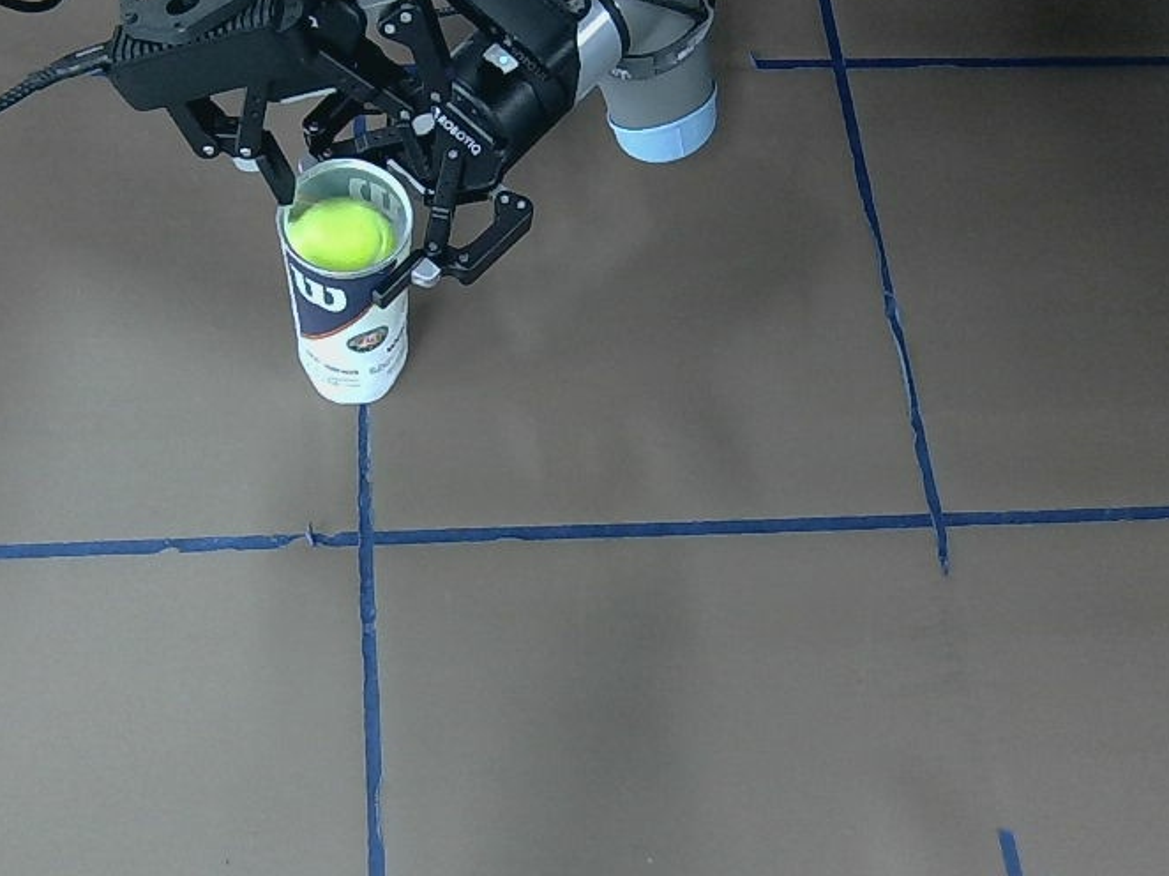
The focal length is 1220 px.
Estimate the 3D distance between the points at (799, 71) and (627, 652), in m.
0.516
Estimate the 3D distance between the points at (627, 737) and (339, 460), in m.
0.269
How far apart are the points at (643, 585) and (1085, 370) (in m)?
0.385
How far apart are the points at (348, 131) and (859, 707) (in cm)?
49.7
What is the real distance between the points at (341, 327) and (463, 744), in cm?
27.7
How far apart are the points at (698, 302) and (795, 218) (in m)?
0.116
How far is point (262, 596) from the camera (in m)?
0.815
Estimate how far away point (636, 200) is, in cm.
96.0
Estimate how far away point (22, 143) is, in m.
0.954
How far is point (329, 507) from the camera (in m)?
0.843
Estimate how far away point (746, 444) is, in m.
0.878
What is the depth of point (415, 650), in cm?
80.6
